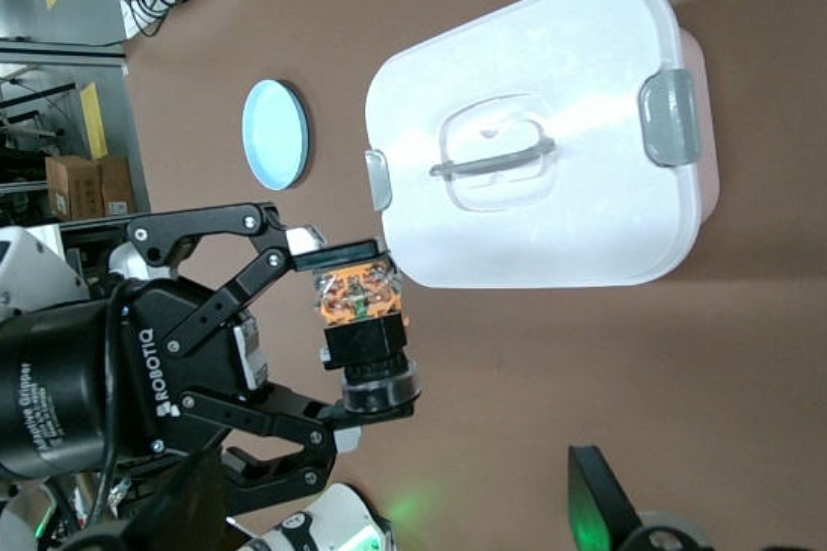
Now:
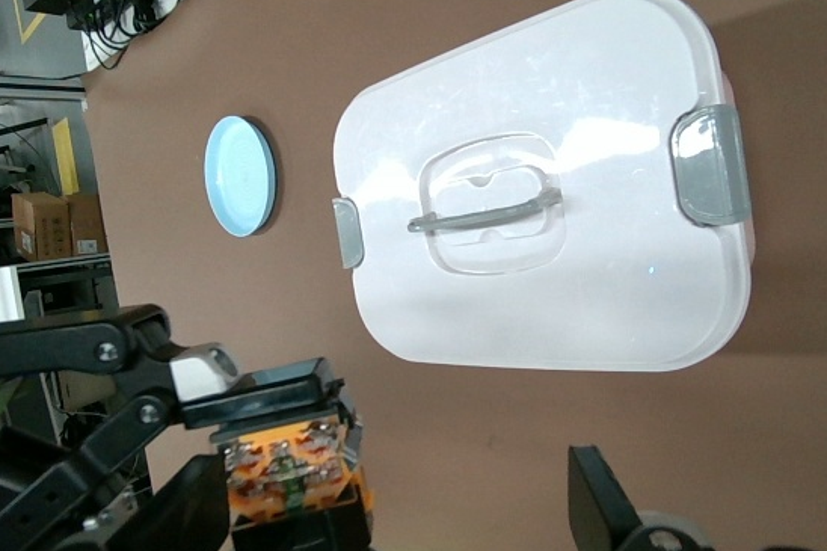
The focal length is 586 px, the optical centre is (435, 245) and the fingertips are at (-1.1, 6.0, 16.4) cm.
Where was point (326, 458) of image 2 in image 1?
[381, 286]
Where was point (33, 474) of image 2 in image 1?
[205, 297]
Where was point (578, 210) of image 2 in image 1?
[568, 156]
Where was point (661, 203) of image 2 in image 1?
[632, 148]
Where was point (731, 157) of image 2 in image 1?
[685, 111]
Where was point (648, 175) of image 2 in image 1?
[622, 126]
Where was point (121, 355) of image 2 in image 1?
[258, 224]
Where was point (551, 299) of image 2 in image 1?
[546, 230]
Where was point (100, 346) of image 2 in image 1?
[245, 218]
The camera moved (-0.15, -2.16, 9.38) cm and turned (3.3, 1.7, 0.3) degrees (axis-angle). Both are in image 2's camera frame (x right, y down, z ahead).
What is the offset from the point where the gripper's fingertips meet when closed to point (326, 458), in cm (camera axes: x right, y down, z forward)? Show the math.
In image 1: (381, 286)
Lens distortion: small
Corrected for the turn = (381, 286) rotated by (-3.3, -1.7, -0.3) degrees = (363, 321)
Shift in y = 321 - 458 = -137 px
Pixels from centre = 321 - 245 = 76 px
Depth = (focal length · move down - pixels from centre · move ahead) / shift = (586 · (-2.16) - 76 · 9.38) / (-137) = (-1265.76 - 712.88) / (-137) = -1978.64 / (-137) = 14.4 cm
Right of the camera = (x - centre x) · depth / focal length = (326 - 435) · 14.4 / 586 = -2.7 cm
Down from the camera = (y - centre y) · depth / focal length = (458 - 245) · 14.4 / 586 = 5.2 cm
From the fingertips = (right, down, depth) - fingertips = (-2.7, 5.2, 14.4) - (-1.1, 6.0, 16.4) = (-1.6, -0.8, -2.0) cm
Would closing now pinch that exact spot? yes
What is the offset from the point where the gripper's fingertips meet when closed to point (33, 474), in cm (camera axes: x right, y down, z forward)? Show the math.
In image 1: (205, 297)
Lens distortion: small
Corrected for the turn = (205, 297) rotated by (-3.3, -1.7, -0.3) degrees = (183, 333)
Shift in x = 183 - 33 = 150 px
Pixels from centre = 183 - 435 = -252 px
Depth = (focal length · move right - pixels from centre · move ahead) / shift = (586 · (-0.15) - (-252) · 9.38) / 150 = (-87.9 - (-2363.76)) / 150 = 2275.86 / 150 = 15.2 cm
Right of the camera ≈ -10.6 cm
Down from the camera ≈ 6.0 cm
From the fingertips = (right, down, depth) - fingertips = (-10.6, 6.0, 15.2) - (-1.1, 6.0, 16.4) = (-9.5, 0.0, -1.2) cm
Would closing now pinch that exact spot? no
